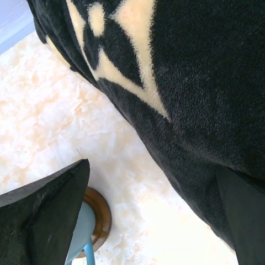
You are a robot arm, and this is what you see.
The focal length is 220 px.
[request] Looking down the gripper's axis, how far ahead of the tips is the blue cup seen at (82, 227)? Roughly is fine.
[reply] 6 millimeters
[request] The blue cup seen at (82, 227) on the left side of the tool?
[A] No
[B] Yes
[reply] B
